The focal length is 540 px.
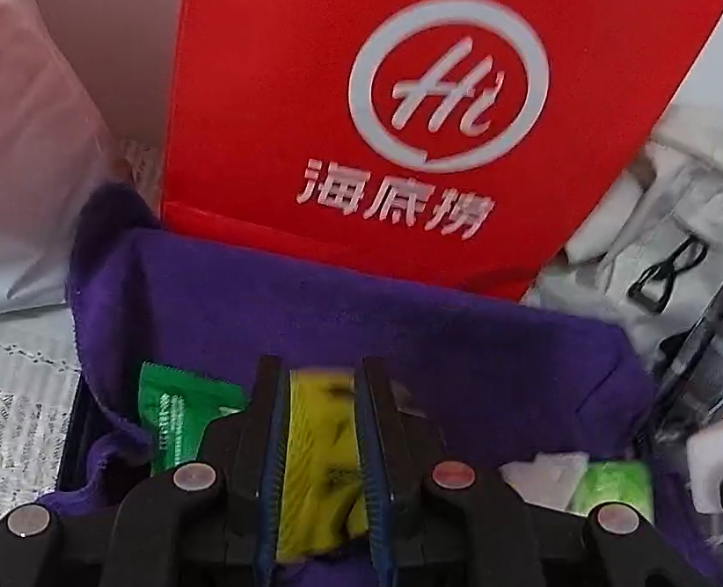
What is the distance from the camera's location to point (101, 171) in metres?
0.244

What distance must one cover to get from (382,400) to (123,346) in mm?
175

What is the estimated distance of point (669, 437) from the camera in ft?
1.095

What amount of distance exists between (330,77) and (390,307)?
14.0cm

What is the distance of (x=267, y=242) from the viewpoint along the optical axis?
281 millimetres

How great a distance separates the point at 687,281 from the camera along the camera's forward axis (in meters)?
0.330

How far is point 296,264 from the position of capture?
0.939 ft

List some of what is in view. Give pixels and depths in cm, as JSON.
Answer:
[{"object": "green packet", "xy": [179, 408], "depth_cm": 24.0}, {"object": "red paper bag", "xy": [417, 21], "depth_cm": 18.4}, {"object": "yellow tissue pack", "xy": [320, 469], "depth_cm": 20.9}]

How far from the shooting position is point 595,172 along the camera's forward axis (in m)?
0.253

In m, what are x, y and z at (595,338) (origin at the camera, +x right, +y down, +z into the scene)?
(0.158, 0.033, 0.343)

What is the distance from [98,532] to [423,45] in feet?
0.630

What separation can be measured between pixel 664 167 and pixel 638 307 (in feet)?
0.337

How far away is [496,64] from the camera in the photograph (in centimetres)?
20.0

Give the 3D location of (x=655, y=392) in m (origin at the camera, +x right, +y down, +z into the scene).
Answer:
(0.201, 0.071, 0.327)

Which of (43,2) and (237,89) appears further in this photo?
(43,2)

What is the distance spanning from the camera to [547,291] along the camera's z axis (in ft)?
1.256

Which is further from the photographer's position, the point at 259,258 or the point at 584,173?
the point at 259,258

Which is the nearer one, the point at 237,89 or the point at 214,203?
the point at 237,89
